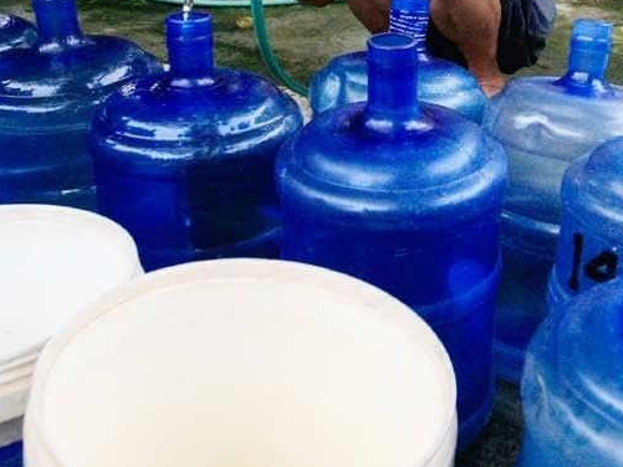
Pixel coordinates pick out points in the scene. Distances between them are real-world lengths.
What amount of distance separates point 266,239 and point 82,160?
19.3 inches

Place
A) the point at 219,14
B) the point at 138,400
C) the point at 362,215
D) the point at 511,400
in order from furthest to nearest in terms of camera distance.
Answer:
the point at 219,14 > the point at 511,400 > the point at 362,215 > the point at 138,400

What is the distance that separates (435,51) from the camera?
8.01 ft

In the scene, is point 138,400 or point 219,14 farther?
point 219,14

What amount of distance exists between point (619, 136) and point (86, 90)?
1015mm

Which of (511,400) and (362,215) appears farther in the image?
(511,400)

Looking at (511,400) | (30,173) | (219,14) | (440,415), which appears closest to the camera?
(440,415)

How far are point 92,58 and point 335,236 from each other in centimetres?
75

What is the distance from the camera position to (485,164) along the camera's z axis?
4.07 ft

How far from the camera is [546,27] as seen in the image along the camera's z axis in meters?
2.45

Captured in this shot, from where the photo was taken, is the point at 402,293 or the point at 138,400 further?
the point at 402,293

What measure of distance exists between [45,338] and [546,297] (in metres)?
0.97

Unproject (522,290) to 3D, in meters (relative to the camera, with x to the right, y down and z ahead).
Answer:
(0.41, 0.11, 1.63)

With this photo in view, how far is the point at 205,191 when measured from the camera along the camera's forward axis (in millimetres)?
1476

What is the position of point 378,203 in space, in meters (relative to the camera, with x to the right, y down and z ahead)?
(0.09, -0.04, 1.17)

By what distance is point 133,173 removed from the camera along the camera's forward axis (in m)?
1.45

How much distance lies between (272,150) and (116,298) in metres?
0.63

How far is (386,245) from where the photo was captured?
122 centimetres

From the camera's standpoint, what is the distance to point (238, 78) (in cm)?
152

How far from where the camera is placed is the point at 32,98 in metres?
1.66

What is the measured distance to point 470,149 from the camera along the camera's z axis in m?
1.22

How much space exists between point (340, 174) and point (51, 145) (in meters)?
0.82

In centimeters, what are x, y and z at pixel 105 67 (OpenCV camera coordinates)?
(-42, -34, 171)
